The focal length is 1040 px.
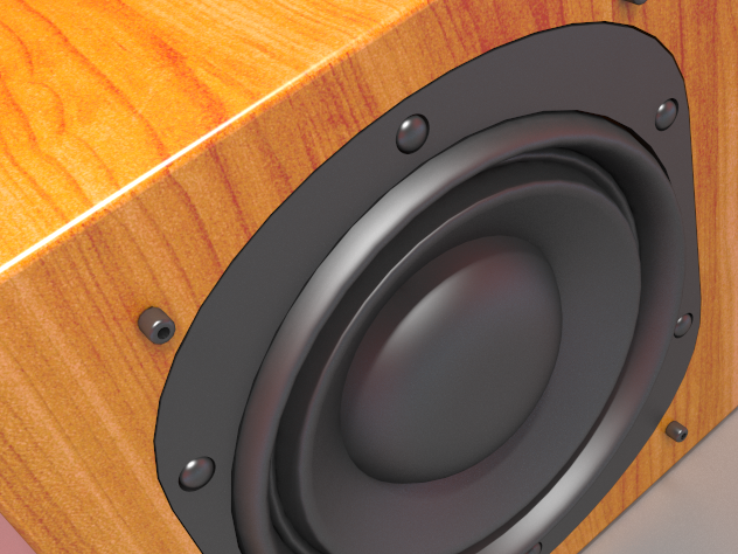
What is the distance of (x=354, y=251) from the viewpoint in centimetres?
36

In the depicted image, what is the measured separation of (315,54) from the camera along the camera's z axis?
323mm

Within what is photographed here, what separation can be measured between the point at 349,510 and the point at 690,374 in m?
0.22

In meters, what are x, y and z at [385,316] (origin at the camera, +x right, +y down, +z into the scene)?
(0.01, 0.02, 0.41)

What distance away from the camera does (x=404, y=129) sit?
351mm

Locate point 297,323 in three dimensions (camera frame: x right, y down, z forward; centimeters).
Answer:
(-2, 2, 36)

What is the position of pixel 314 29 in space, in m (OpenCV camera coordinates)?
(-0.02, -0.08, 0.33)

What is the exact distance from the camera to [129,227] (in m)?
0.30

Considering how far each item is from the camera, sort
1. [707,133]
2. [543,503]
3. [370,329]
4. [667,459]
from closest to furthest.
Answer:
[370,329] → [707,133] → [543,503] → [667,459]

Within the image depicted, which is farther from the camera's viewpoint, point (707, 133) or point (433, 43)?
point (707, 133)

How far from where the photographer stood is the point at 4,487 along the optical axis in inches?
12.6

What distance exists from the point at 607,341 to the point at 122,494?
25 centimetres

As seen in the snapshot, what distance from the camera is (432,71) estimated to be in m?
0.35

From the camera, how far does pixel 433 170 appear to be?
0.37 meters

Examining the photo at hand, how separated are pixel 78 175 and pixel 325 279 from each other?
92 mm

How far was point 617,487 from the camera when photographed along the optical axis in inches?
22.4

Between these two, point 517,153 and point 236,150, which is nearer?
point 236,150

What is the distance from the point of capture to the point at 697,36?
1.41ft

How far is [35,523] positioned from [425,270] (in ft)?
0.58

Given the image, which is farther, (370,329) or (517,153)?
(370,329)

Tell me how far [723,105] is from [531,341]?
0.45ft

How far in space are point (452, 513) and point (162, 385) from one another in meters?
0.20

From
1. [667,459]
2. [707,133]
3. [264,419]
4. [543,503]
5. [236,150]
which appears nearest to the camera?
[236,150]
